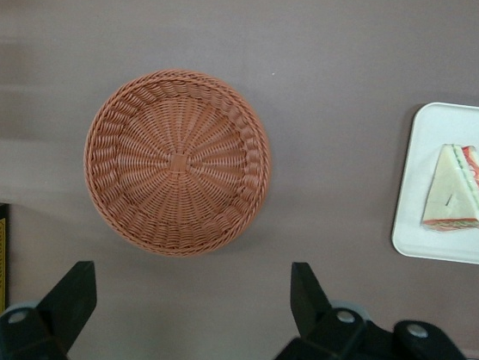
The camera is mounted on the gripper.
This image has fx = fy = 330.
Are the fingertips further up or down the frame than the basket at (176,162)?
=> down
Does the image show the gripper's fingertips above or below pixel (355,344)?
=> above
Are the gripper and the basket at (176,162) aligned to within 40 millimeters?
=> no
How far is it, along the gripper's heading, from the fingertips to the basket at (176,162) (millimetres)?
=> 401 millimeters
